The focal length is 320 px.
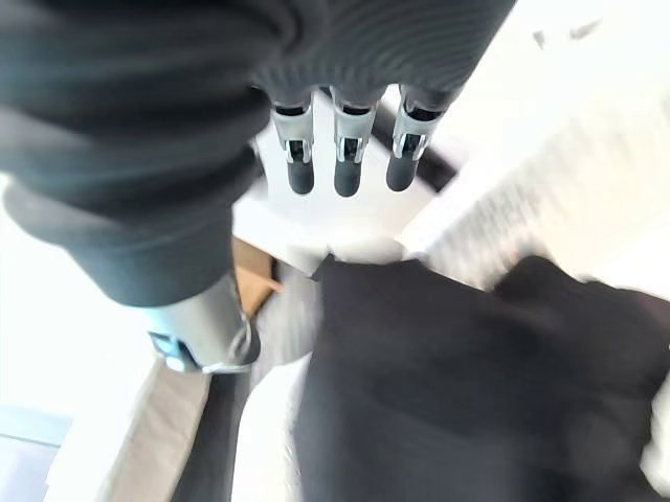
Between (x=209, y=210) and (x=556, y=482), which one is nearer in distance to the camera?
(x=209, y=210)

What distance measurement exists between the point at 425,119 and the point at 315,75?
0.247 ft

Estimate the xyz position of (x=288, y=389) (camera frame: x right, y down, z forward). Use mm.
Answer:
(-27, 91, 227)

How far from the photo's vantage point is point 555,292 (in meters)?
0.199

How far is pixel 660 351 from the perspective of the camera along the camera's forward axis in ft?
0.501

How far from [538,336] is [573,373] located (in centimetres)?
2.4

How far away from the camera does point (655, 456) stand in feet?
0.430

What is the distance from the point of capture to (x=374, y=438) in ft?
0.588

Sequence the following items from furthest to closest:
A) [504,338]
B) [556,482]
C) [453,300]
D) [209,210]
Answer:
[453,300], [504,338], [556,482], [209,210]

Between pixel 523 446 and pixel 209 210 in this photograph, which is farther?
pixel 523 446

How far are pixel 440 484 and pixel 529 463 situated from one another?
0.139ft

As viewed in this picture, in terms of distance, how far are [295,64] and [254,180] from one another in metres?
0.023

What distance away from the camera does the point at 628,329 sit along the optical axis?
165 millimetres

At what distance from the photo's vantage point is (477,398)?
17.1cm

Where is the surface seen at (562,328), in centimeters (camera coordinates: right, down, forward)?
(13.4, 3.7, 18.0)

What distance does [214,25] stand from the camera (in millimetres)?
42

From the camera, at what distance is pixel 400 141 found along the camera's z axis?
14.6 cm

